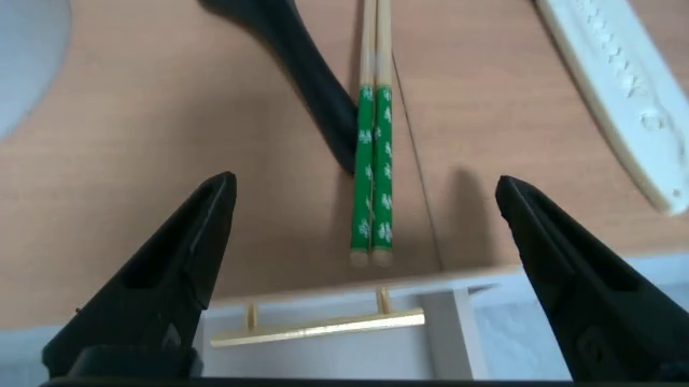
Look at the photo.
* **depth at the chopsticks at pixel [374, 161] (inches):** 6
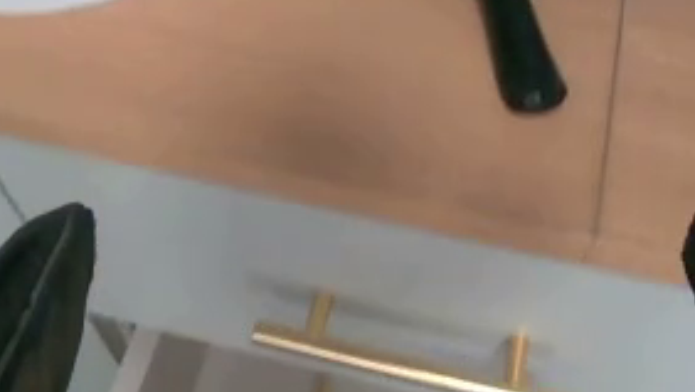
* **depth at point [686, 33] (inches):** 12
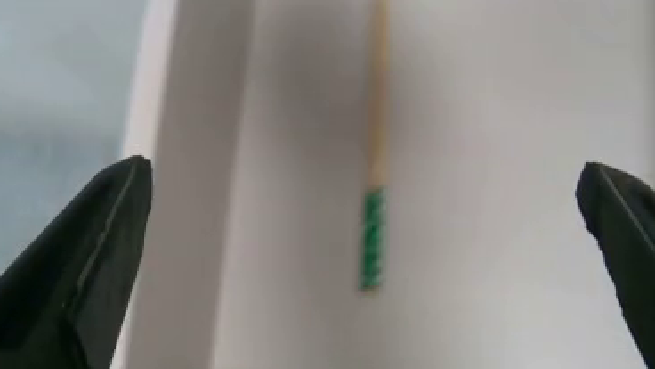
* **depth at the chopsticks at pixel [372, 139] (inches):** 18
